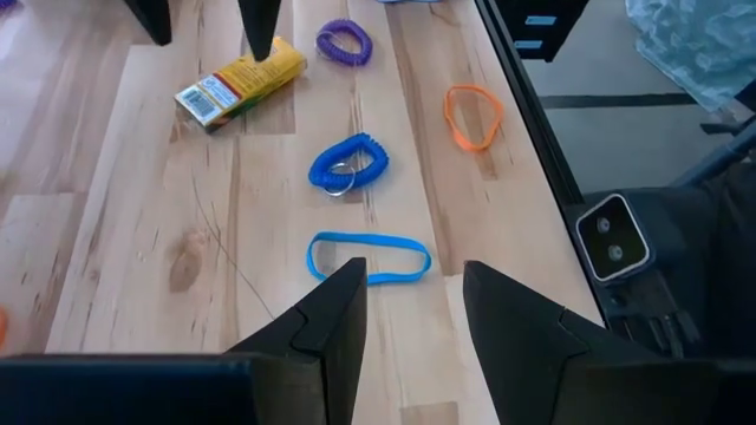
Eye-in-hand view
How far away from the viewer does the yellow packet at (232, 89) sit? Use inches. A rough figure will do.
11in.
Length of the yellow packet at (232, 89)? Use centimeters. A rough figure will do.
9cm.
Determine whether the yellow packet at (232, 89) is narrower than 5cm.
Yes.
